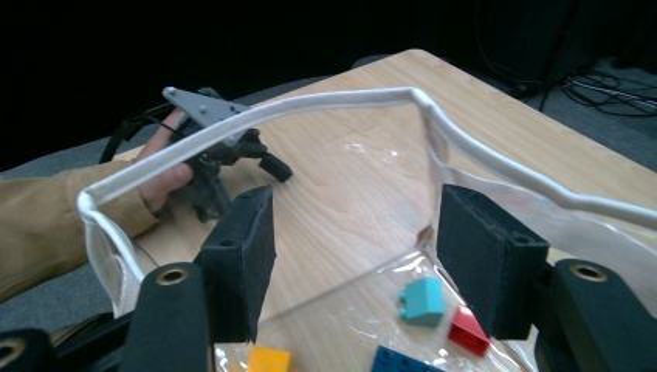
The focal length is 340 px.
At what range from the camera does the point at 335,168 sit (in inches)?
17.24

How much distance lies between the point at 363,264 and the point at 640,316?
0.957 ft

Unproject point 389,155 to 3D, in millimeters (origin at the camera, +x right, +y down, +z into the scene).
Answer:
(82, -40, 447)

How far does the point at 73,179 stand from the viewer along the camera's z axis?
1.095 ft

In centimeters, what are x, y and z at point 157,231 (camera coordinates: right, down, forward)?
(-19.4, 5.2, 38.2)

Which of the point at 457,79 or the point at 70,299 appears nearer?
the point at 457,79

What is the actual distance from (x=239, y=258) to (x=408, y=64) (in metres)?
0.607

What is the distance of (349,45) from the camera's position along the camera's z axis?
4.948 feet

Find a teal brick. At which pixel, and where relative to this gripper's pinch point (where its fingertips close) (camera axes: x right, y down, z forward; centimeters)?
[422,301], offset (7.0, 9.0, 16.8)

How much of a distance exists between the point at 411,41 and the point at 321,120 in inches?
50.67

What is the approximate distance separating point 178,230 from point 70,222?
0.100 metres

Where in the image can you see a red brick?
(467, 329)

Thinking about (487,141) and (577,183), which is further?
(487,141)

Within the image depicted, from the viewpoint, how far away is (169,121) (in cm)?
33.0

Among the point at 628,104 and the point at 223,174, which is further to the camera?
the point at 628,104

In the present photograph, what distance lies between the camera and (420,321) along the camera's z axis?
288mm

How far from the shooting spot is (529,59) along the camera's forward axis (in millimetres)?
1438

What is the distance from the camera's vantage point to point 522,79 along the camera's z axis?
151.1cm

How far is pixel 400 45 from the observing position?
165.4 centimetres

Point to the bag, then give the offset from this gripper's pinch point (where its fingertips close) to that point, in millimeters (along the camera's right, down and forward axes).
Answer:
[372,155], offset (51, -47, 336)

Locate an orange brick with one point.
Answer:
(268, 361)
